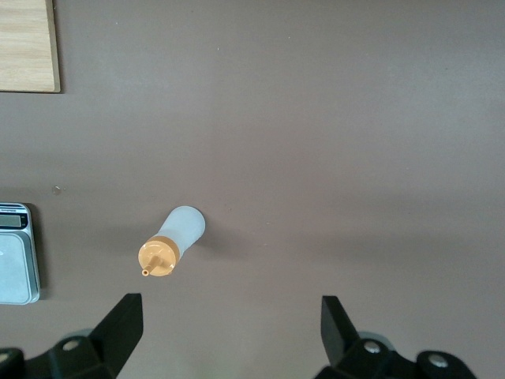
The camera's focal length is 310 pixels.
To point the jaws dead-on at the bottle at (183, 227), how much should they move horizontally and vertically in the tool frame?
left by 3.9 inches, down by 1.4 inches
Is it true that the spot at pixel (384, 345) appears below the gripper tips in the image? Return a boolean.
true
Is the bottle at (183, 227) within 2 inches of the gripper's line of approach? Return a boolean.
false
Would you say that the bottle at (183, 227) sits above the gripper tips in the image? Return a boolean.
true
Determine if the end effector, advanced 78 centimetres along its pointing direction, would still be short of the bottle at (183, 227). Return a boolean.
false
